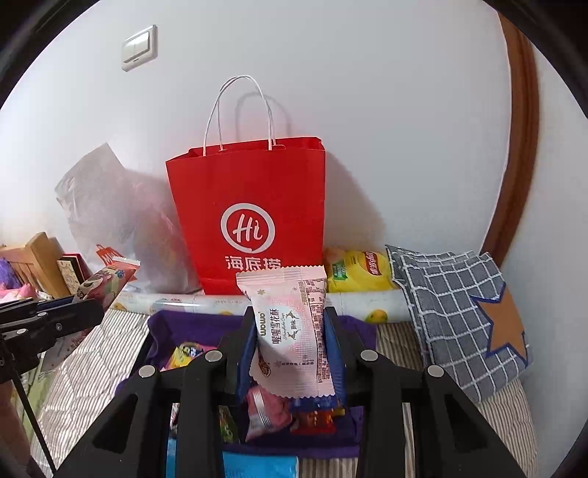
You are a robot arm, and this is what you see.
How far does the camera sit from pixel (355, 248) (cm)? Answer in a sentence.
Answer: Relative to the camera, pixel (355, 248) sits at a depth of 47.2 cm.
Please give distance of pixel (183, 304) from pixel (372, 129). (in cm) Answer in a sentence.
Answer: A string stretched from pixel (183, 304) to pixel (372, 129) would measure 44.5 cm.
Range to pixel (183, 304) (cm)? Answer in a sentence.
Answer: The camera sees pixel (183, 304) at a depth of 35.4 cm.
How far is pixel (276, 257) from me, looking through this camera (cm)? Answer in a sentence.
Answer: Seen from the camera, pixel (276, 257) lies at a depth of 35.5 cm.
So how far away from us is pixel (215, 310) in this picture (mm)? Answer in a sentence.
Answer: From the lens, pixel (215, 310) is about 350 mm away.
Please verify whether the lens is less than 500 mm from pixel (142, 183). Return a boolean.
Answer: True
